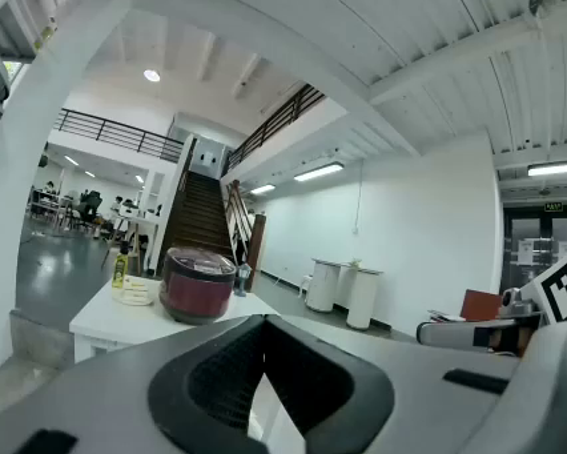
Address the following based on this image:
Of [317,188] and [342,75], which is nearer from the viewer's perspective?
[342,75]

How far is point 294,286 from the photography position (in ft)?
13.87

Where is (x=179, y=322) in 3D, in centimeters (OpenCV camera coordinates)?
(-34.7, 33.2, 59.5)

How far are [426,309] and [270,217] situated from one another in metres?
4.26

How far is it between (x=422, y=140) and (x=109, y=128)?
27.026ft

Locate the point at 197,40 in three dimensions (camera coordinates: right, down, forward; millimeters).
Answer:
(-2500, -5766, 4422)

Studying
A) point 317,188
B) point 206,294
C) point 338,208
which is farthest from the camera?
point 317,188

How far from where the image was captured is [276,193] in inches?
222.90

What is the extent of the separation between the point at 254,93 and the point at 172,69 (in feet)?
10.80

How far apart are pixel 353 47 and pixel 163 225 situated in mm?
3077

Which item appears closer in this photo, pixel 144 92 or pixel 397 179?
pixel 397 179

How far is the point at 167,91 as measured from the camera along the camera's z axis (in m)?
5.72

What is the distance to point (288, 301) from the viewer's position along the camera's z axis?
3.15 m

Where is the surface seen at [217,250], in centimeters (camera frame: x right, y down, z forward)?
(-126.2, 47.3, 372.9)

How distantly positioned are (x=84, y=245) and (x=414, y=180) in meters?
5.66

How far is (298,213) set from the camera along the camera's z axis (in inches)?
182.14

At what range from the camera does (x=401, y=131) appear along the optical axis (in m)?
2.22

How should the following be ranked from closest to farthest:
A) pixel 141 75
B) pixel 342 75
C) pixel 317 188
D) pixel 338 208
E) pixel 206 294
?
pixel 206 294 < pixel 342 75 < pixel 338 208 < pixel 317 188 < pixel 141 75

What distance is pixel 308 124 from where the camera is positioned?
272.4 cm

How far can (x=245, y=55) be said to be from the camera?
5.09m

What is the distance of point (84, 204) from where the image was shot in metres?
3.83

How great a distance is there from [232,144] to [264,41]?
6773 millimetres

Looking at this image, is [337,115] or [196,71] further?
[196,71]
